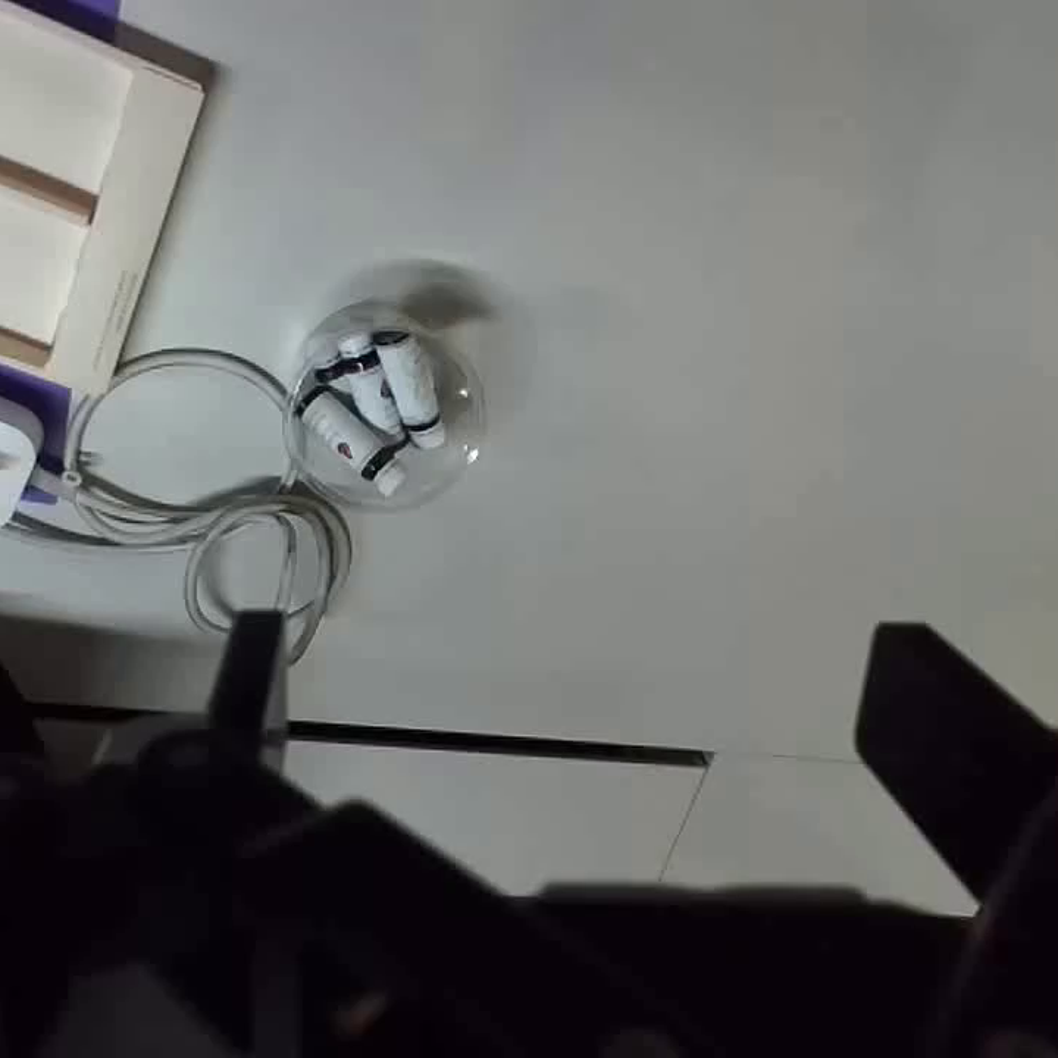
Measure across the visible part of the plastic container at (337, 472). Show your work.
Physical size ≈ 12.5 cm
Edges: (288, 405), (482, 405)
Apparent size = 482 − 288 = 194 px
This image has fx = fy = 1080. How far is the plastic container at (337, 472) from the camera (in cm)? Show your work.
Distance from the camera = focal length × physical size / apparent size = 1080 × 12.5 / 194 = 69.6 cm
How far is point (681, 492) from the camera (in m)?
0.758
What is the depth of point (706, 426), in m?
0.734
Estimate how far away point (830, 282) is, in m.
0.695
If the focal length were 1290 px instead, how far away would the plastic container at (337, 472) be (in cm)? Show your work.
Distance from the camera = focal length × physical size / apparent size = 1290 × 12.5 / 194 = 83.1 cm
